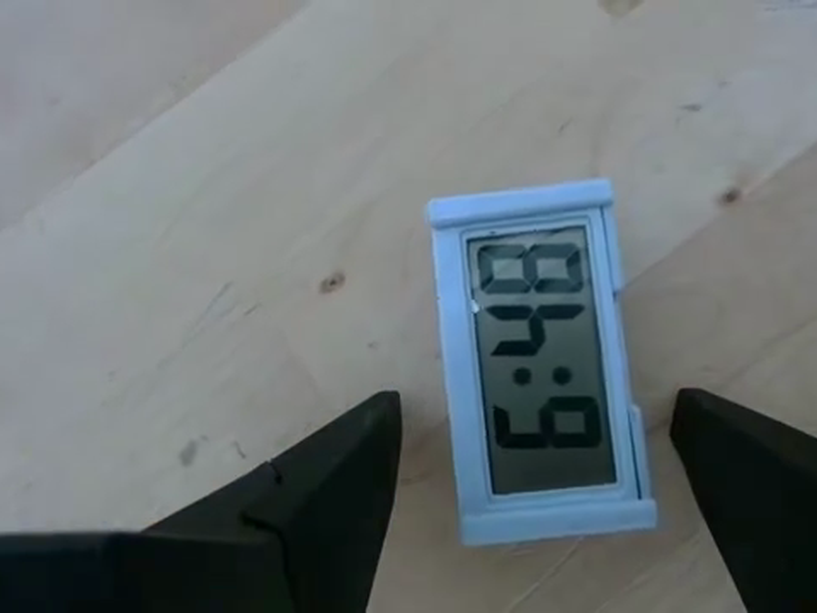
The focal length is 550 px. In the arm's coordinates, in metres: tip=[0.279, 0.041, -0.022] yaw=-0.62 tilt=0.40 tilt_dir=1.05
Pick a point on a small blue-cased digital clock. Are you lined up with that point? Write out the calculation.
Small blue-cased digital clock: at (547, 428)
Spot straight below the gripper: (537, 408)
Gap right in the image ≈ 0.001 m
Gap up in the image ≈ -0.002 m
Image right, in the arm's axes = (cos(yaw), sin(yaw)) = (cos(-0.62), sin(-0.62)) = (0.814, -0.581)
Image up, in the arm's axes = (-sin(yaw), cos(yaw)) = (0.581, 0.814)
Move = gap right · image right + gap up · image up = 0.001 · (0.814, -0.581) + (-0.002) · (0.581, 0.814) = (0.000, -0.002) m
Target = tip + move = (0.279, 0.041) + (0.000, -0.002) = (0.279, 0.039) m
Length of the move = √(0.000² + (-0.002)²) = 0.002 m
Lined up (within 0.02 m)? 0.002 < 0.02, so yes
